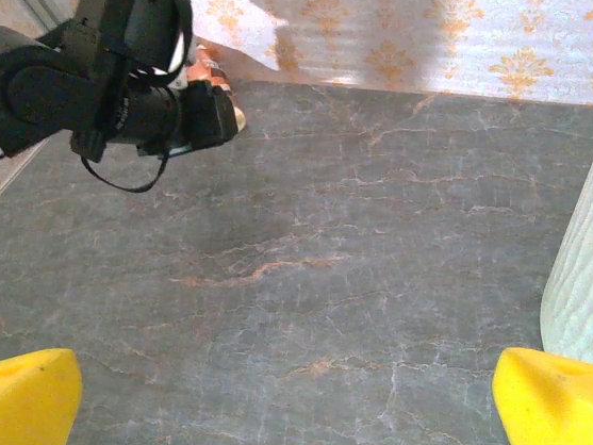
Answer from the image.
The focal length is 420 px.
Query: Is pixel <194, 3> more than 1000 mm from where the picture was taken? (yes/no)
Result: No
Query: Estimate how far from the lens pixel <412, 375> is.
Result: 33.5 cm
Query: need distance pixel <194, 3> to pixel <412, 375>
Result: 51.7 cm
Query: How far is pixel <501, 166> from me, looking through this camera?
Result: 42.0 cm
